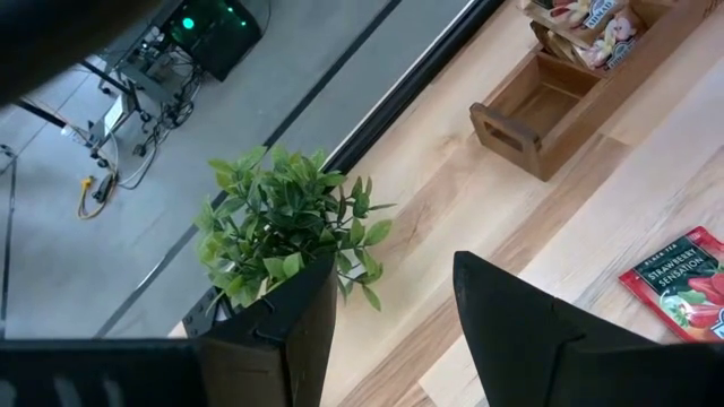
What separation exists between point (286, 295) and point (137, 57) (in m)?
3.217

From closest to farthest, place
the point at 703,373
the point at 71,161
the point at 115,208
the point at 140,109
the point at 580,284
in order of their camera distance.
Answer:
the point at 703,373, the point at 580,284, the point at 115,208, the point at 140,109, the point at 71,161

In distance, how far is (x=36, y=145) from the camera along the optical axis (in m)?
3.854

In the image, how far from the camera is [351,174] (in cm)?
44.7

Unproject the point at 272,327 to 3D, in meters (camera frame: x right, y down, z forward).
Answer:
(-0.016, 0.021, 0.064)

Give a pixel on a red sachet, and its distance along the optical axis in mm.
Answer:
(684, 282), 249 mm

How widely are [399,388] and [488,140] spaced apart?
0.792 ft

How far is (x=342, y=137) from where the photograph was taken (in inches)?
69.93

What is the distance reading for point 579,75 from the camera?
311mm

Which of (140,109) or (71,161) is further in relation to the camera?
(71,161)

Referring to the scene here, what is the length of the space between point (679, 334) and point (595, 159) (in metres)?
0.145

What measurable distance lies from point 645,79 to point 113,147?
357.8 cm

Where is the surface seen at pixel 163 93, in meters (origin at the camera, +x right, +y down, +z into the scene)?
(-1.504, -0.855, 2.730)

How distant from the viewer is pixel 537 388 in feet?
0.212

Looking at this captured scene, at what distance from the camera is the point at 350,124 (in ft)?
5.859

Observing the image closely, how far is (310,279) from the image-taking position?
0.086 m

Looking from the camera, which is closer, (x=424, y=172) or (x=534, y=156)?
(x=534, y=156)

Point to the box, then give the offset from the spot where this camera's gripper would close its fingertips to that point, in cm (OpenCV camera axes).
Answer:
(532,107), offset (15.4, -11.6, 24.6)

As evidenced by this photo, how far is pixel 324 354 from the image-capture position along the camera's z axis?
0.291ft
